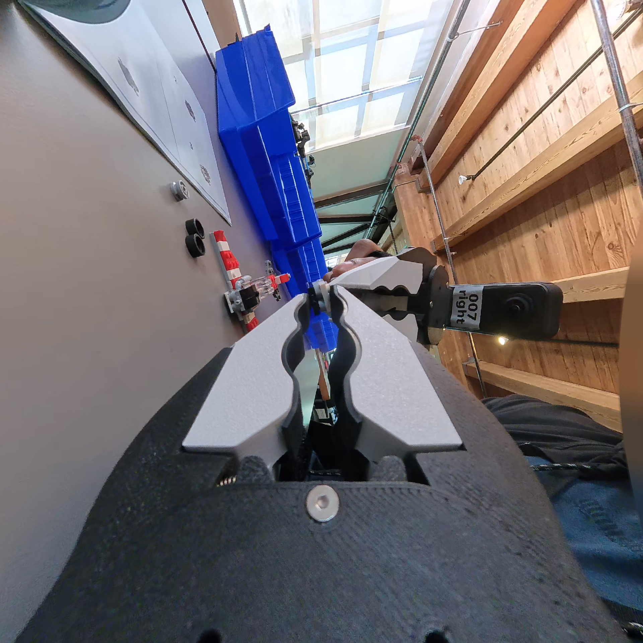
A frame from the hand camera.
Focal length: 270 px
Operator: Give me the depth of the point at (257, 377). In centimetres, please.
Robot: 8.3 centimetres
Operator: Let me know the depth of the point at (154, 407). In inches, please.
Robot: 4.3 inches
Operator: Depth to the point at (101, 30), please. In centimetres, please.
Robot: 13.2 centimetres
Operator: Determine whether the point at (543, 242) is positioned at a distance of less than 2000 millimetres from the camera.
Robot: no
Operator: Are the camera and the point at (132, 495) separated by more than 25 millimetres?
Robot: yes
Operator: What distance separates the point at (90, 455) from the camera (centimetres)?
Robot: 7.8 centimetres
